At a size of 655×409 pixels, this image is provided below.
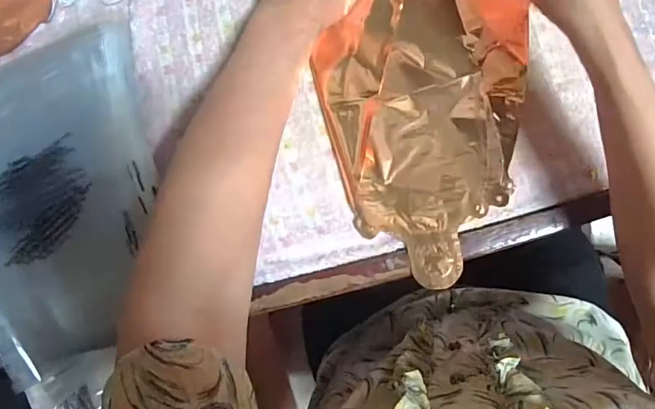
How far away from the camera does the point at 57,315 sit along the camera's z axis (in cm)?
36.7

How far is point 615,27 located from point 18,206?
18.76 inches

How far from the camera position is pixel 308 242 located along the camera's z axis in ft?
1.231

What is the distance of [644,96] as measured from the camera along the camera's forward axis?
251mm

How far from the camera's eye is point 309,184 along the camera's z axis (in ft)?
1.244

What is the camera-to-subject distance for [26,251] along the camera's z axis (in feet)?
1.199

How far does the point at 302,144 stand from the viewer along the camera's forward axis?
1.253 ft

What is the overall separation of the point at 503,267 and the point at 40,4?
1.818 ft

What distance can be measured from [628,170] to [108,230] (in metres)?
0.387

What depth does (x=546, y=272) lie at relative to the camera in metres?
0.474

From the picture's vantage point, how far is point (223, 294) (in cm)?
27.7

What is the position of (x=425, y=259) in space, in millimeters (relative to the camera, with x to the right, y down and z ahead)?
(74, 42, 361)

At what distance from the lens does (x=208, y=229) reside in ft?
0.896

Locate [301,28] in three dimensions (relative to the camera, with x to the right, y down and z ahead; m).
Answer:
(-0.022, -0.127, 0.337)

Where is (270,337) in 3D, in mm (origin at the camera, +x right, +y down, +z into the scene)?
(-129, 286, 1022)

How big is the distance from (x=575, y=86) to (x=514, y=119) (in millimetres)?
75
